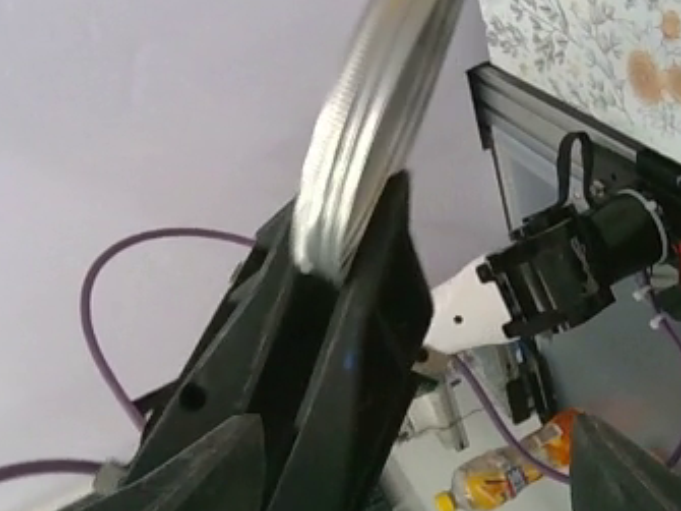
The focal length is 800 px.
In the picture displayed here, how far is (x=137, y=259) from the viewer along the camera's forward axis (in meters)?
0.827

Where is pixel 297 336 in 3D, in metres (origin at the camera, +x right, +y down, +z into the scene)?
(-0.011, 0.023, 0.223)

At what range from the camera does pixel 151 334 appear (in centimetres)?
86.7

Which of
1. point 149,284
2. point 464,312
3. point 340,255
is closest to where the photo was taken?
point 340,255

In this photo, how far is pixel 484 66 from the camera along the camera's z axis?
2.743ft

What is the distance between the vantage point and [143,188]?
31.60 inches

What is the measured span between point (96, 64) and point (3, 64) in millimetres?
74

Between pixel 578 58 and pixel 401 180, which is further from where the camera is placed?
pixel 578 58

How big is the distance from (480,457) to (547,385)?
0.167 meters

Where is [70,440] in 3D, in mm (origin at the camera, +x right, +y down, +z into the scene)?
(-296, 204, 895)

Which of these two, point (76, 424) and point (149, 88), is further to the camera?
point (76, 424)

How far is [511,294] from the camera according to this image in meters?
0.563

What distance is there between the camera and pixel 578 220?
57.5 centimetres

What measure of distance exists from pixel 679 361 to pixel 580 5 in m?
0.313

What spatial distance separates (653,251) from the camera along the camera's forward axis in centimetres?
58.9

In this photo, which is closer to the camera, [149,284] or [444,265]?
[149,284]

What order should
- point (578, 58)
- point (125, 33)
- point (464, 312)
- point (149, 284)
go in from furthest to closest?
point (149, 284)
point (125, 33)
point (578, 58)
point (464, 312)

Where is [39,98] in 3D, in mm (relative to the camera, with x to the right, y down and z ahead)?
(-261, -135, 740)

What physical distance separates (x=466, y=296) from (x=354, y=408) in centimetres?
36.6

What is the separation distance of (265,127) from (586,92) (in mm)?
320

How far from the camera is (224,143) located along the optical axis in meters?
0.809

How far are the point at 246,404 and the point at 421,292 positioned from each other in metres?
0.068

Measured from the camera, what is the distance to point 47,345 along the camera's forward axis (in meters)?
0.840
